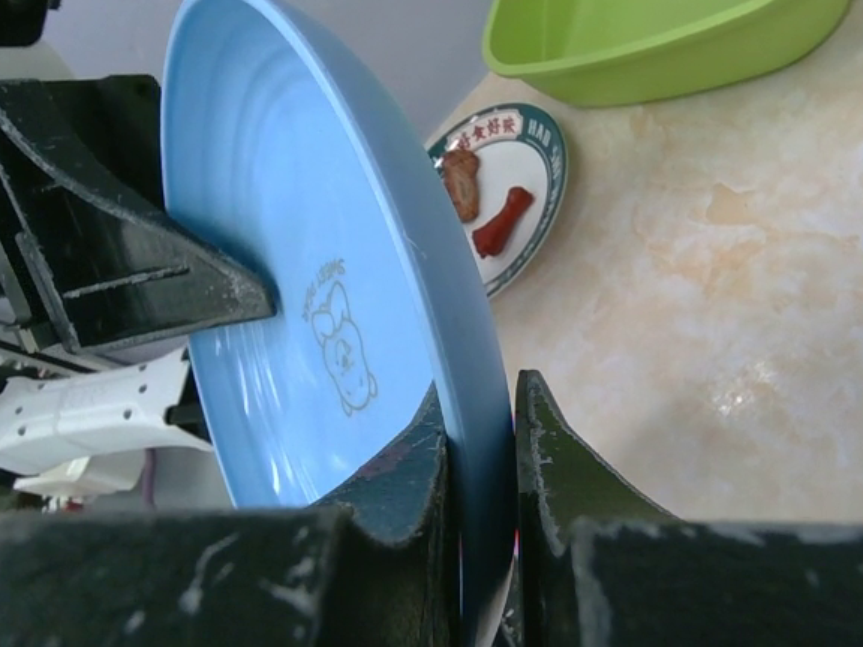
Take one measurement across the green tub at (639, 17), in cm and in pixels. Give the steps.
Real size ≈ 25.9 cm
Edge pixels: (489, 18), (839, 18)
Size in pixels = 839 - 489 = 350 px
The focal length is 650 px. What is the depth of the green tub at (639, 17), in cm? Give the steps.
Distance from the camera = focal length · real size / size in pixels = 650 · 25.9 / 350 = 48.1 cm
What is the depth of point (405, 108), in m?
0.711
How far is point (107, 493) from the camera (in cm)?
74.0
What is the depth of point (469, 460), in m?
0.098
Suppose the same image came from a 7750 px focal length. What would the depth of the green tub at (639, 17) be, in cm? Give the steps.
Distance from the camera = focal length · real size / size in pixels = 7750 · 25.9 / 350 = 573.5 cm
